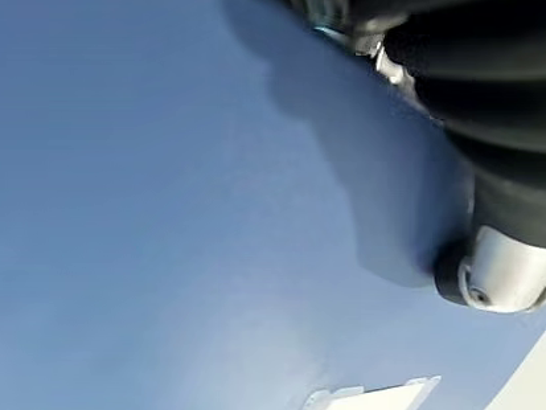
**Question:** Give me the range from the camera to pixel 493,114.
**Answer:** 6.6cm

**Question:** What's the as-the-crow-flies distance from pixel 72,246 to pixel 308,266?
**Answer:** 4.9cm

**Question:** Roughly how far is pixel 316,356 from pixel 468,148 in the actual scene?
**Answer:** 7.0cm

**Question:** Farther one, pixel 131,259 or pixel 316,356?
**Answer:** pixel 316,356

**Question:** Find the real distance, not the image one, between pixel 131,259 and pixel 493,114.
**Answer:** 6.8cm

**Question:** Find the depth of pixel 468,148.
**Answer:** 7.8cm

